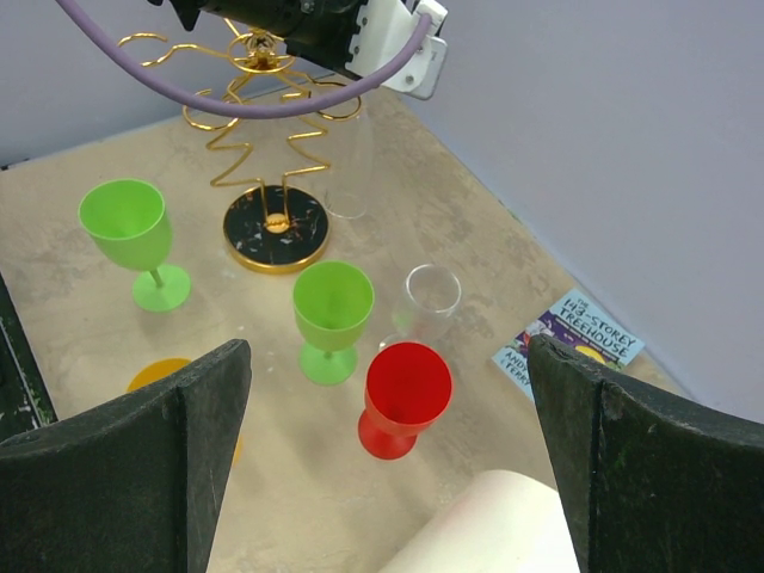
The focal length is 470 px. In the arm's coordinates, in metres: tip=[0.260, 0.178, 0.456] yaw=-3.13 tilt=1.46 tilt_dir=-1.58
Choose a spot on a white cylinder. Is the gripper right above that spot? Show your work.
White cylinder: at (505, 525)
Spot straight below the gripper: (326, 516)
Offset right in the picture ≈ 0.122 m
Offset up in the picture ≈ -0.029 m
Picture right, in the arm's axes = (cos(yaw), sin(yaw)) = (cos(-3.13), sin(-3.13)) = (-1.000, -0.012)
Picture up, in the arm's axes = (-sin(yaw), cos(yaw)) = (0.012, -1.000)
Move = offset right × picture right + offset up × picture up = 0.122 × (-1.000, -0.012) + (-0.029) × (0.012, -1.000) = (-0.122, 0.028) m
Goal = tip + move = (0.260, 0.178) + (-0.122, 0.028) = (0.138, 0.206) m
Distance to move = √((-0.122)² + 0.028²) = 0.125 m
Lined up (within 0.02 m)? 0.125 ≥ 0.02, so no
